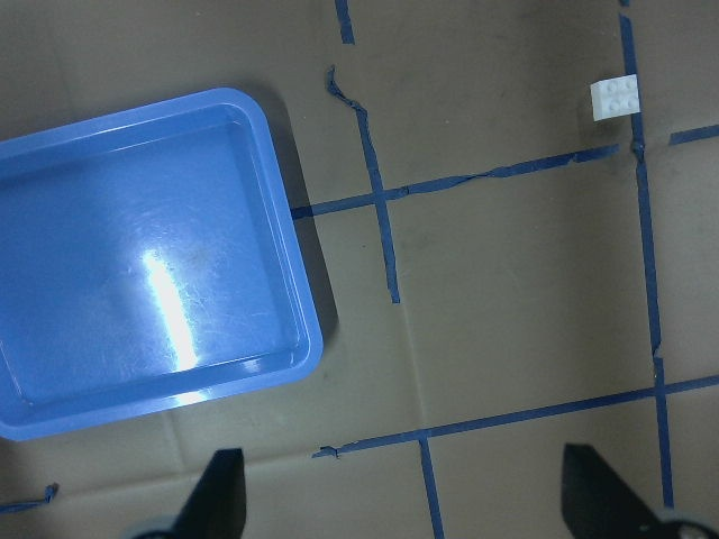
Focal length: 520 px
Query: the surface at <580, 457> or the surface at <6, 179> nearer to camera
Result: That's the surface at <580, 457>.
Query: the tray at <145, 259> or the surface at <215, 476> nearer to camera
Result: That's the surface at <215, 476>.
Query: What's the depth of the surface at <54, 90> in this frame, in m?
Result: About 0.460 meters from the camera.
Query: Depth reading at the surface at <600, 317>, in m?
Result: Close to 0.497 meters.
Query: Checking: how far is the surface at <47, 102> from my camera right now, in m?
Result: Estimated at 0.462 meters.
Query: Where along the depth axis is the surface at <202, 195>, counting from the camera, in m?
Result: Somewhere near 0.476 meters.
